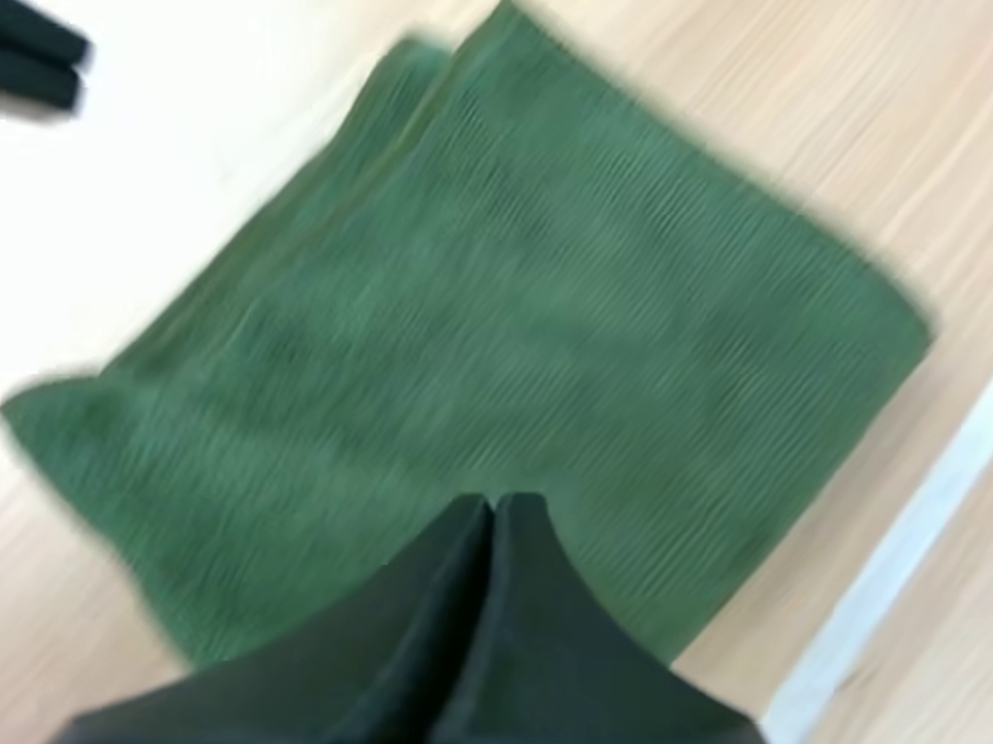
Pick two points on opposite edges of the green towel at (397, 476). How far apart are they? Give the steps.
True size ≈ 19.4 cm
Opposite edges: (195, 661), (730, 173)
Size in the image = √((730 − 195)² + (661 − 173)²) = 724 px
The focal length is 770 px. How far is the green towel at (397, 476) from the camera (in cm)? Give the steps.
Depth = focal length × true size / size in the image = 770 × 19.4 / 724 = 20.6 cm
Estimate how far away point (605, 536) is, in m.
0.206
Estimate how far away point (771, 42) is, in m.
0.249
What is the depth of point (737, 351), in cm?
21.4
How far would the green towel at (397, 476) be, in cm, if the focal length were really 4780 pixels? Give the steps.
Depth = focal length × true size / size in the image = 4780 × 19.4 / 724 = 128.1 cm
